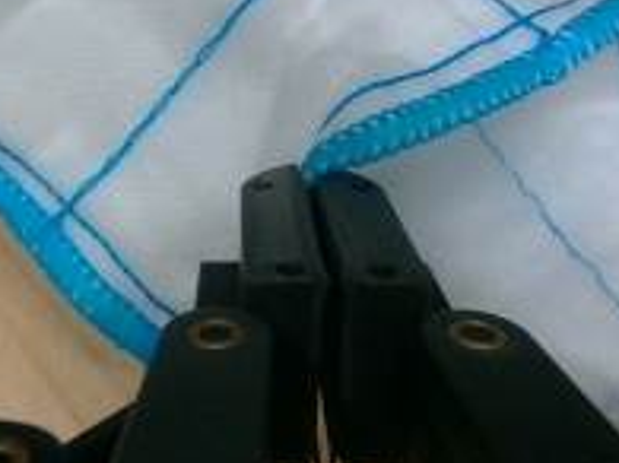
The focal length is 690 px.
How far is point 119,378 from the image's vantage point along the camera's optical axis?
0.371 feet

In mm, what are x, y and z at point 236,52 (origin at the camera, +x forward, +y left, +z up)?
(134, 15, 36)

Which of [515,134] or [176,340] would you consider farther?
[515,134]

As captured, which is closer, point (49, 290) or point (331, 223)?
point (331, 223)

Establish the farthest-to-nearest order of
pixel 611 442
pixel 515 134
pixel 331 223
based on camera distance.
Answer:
pixel 515 134, pixel 331 223, pixel 611 442

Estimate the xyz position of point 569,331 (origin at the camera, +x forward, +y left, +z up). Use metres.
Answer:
(0.115, -0.041, -0.016)

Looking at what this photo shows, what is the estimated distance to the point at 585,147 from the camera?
14.0cm

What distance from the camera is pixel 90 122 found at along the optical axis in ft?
0.413

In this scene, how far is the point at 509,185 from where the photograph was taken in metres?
0.134

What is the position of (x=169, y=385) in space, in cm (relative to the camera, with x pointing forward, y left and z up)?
(6.4, 1.3, -1.4)

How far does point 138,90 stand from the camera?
0.130 metres

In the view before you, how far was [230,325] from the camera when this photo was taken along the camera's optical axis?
0.240 ft

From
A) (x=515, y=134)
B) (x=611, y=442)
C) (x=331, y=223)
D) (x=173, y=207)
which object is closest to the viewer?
(x=611, y=442)

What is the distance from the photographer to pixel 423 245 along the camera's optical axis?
12.5 cm

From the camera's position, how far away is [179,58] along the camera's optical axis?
13.4 centimetres

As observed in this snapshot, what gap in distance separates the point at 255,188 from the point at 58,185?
0.041 metres

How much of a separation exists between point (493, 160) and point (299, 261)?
2.73 inches

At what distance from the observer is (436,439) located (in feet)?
0.245

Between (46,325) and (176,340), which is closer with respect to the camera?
(176,340)

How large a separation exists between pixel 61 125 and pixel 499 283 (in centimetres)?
8.3

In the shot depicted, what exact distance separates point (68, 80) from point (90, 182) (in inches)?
0.94

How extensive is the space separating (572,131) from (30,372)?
0.113 m

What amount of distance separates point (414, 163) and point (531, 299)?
1.32 inches
